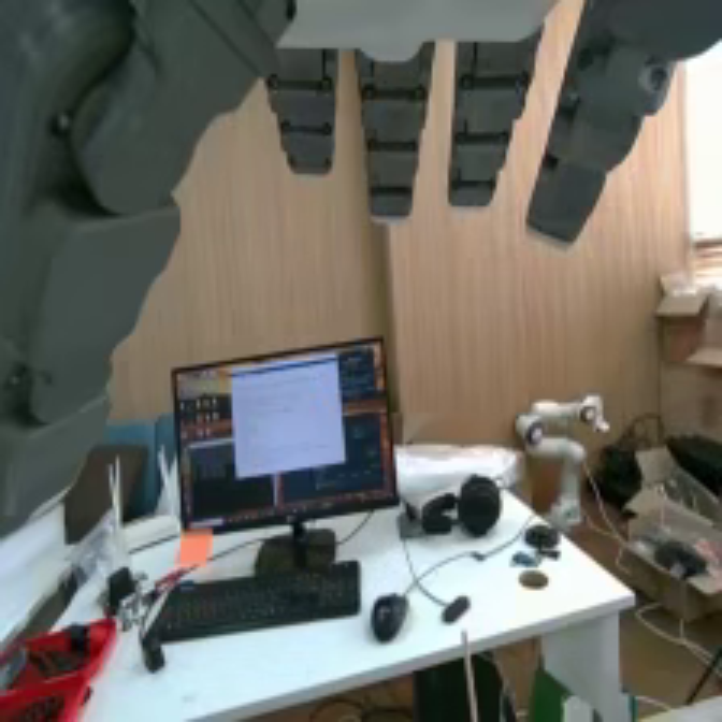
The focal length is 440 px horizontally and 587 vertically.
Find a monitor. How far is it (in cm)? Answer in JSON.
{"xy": [294, 436], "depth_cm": 109.2}
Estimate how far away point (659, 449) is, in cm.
237.5
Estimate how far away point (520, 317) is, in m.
2.789
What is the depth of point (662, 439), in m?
3.012
